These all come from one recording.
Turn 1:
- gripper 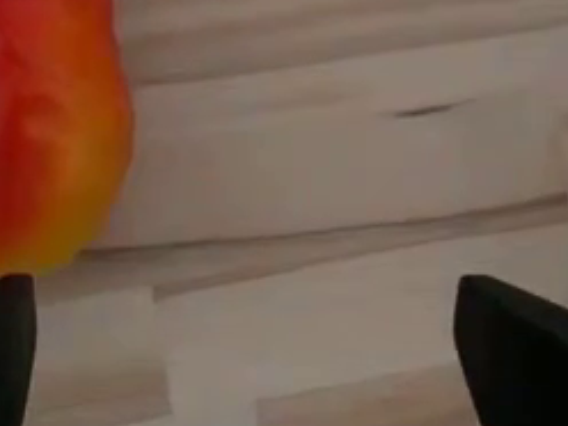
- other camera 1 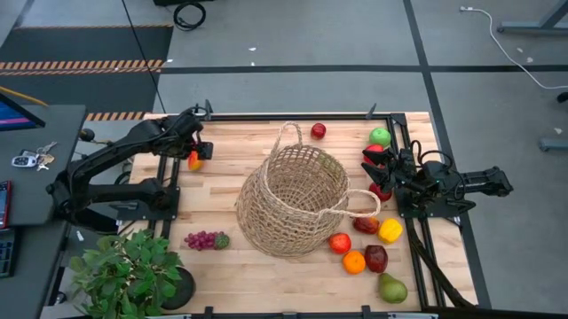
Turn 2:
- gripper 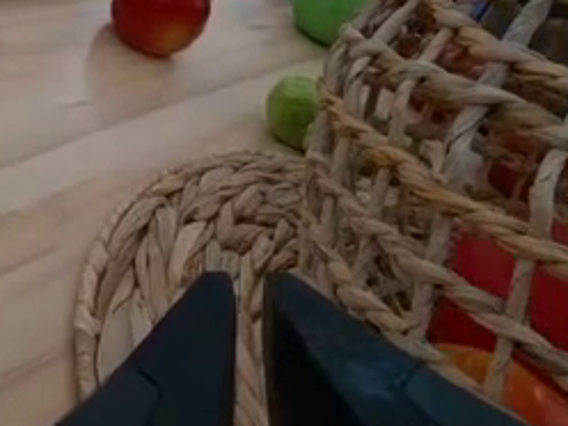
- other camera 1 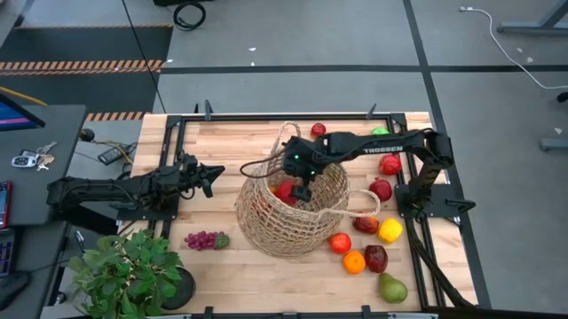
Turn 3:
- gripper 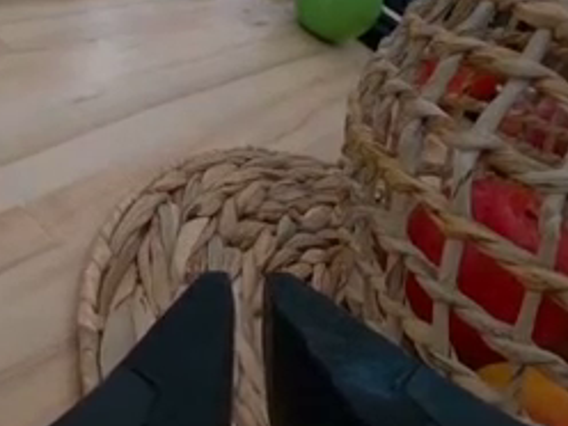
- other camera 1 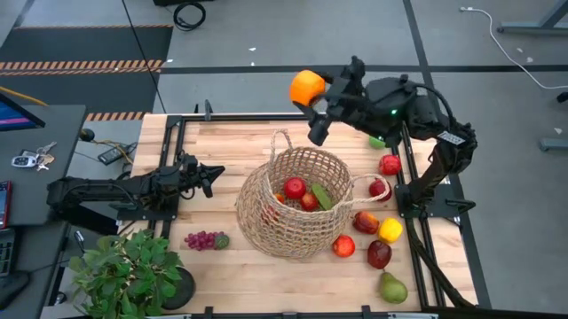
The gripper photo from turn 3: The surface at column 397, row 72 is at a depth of 10.6 inches.
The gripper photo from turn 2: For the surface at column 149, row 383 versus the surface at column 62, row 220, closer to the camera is the surface at column 149, row 383.
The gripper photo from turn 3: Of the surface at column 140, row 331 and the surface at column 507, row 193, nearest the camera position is the surface at column 507, row 193.
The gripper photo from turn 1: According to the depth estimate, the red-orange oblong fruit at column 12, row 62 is 7.1 inches from the camera.
